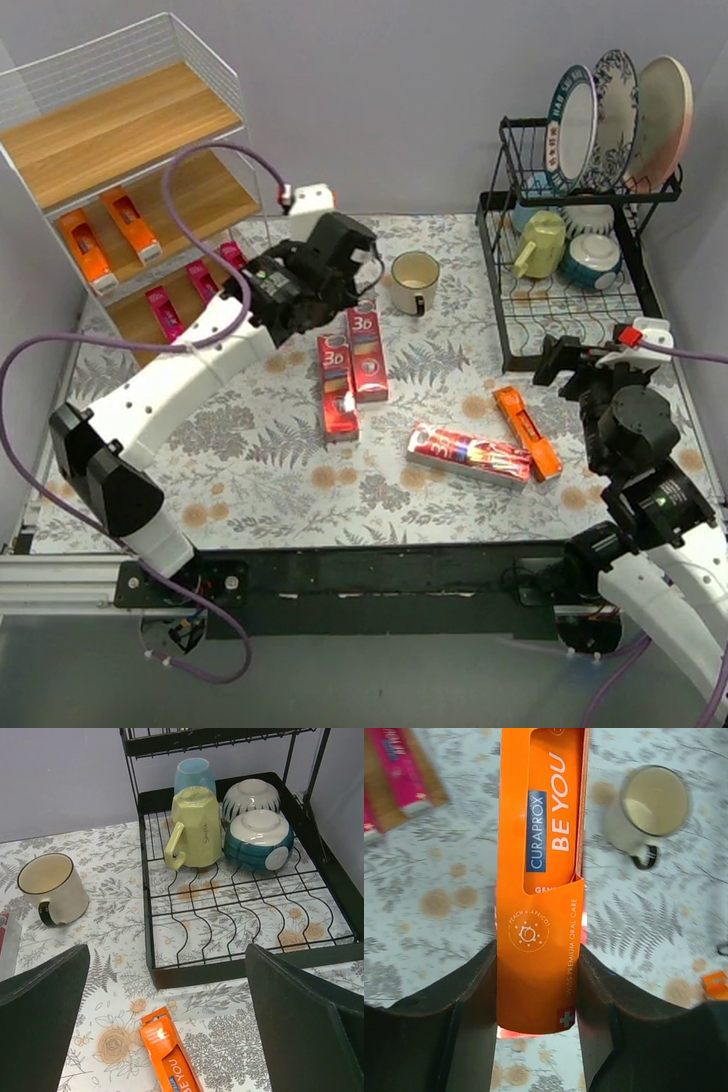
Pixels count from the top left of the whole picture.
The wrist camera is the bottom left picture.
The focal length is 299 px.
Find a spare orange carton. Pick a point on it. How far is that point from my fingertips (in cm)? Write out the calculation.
Where the fingertips would meet: at (166, 952), depth ≈ 14.9 cm
Spare orange carton: at (170, 1055), depth ≈ 33.8 cm
Forward = object depth - fingertip depth = 33.8 - 14.9 = 18.9 cm
Right of the fingertips ≈ 0.3 cm
Down from the fingertips ≈ 14.2 cm
Distance = sqrt(forward^2 + right^2 + down^2) = sqrt(18.9^2 + 0.3^2 + 14.2^2) = 23.6 cm
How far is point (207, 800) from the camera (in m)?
0.439
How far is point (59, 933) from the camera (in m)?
0.492
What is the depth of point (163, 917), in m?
0.482
